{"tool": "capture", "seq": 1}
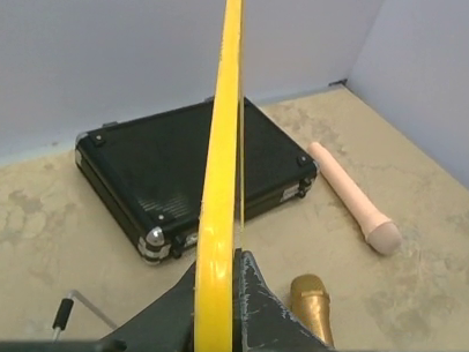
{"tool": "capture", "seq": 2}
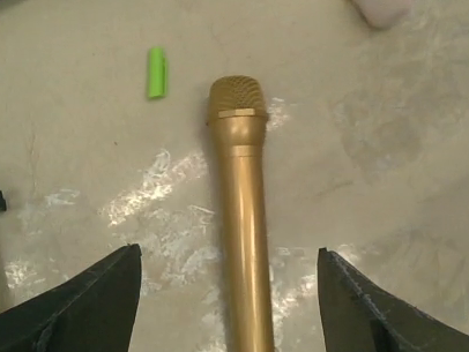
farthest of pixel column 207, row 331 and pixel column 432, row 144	Pixel column 432, row 144
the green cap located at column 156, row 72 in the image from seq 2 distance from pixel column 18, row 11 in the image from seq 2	12 centimetres
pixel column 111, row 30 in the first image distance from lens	61 centimetres
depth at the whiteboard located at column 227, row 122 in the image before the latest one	11 centimetres
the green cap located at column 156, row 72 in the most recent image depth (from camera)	36 centimetres
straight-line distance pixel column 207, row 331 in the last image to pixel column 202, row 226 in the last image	8 centimetres
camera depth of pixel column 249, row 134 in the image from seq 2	33 centimetres
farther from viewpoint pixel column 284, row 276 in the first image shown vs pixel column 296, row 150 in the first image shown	Pixel column 296, row 150 in the first image shown
